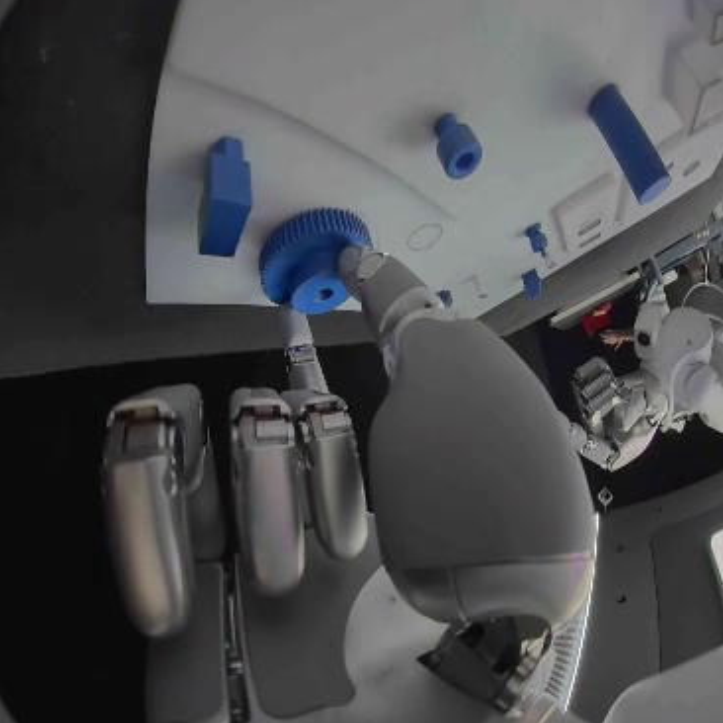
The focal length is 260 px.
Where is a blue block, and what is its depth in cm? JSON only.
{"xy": [228, 194], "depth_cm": 6.0}
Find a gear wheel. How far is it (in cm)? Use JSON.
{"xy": [315, 257], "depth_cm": 12.4}
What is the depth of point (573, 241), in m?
0.20
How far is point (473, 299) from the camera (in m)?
0.29
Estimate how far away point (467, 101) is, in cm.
6.4
